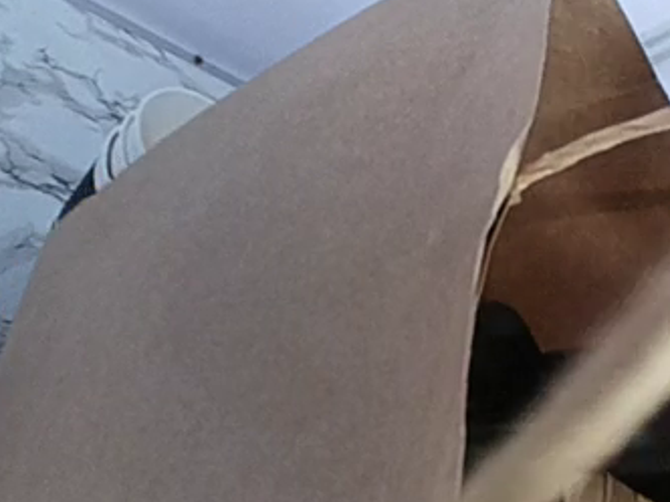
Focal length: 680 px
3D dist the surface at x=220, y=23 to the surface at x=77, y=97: 19.4cm.
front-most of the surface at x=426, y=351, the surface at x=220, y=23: The surface at x=426, y=351.
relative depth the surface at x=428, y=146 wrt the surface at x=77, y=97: -38.5cm.
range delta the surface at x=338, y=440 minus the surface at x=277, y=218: -4.6cm.
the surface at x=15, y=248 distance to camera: 42.4cm.
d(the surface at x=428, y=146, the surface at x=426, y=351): 4.6cm.
